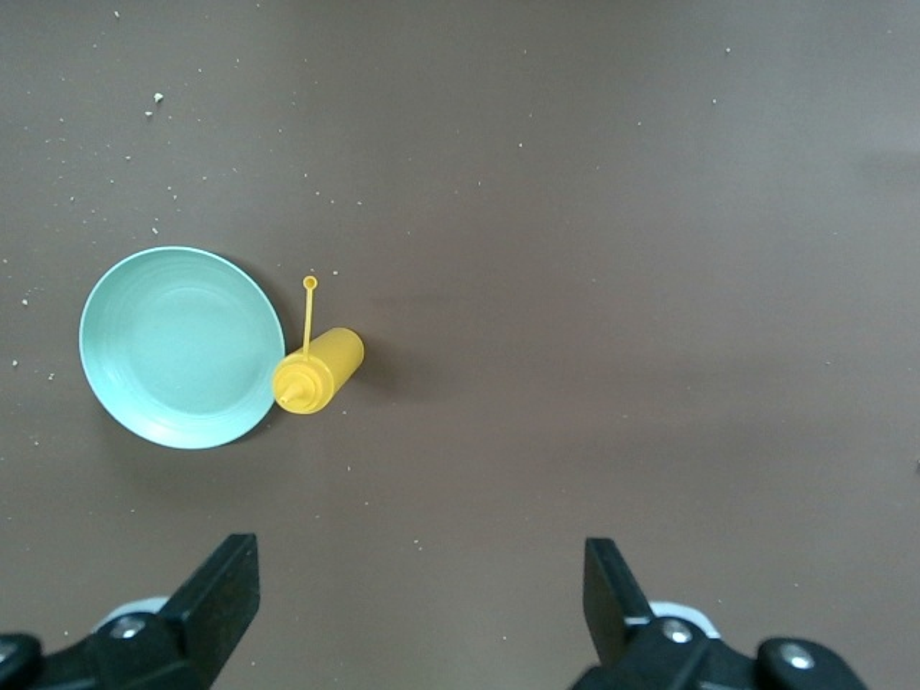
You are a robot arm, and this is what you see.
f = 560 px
**Question:** How much left-right adjustment before the fingers are lined up with the yellow bottle at column 311, row 374, in m? Leave out the unit. Use signs: + is right.
**Answer:** -0.099

**Question:** How far is the yellow bottle at column 311, row 374 in front of your fingers, counting only the direction they point, in m? Leave out the unit.
**Answer:** 0.249

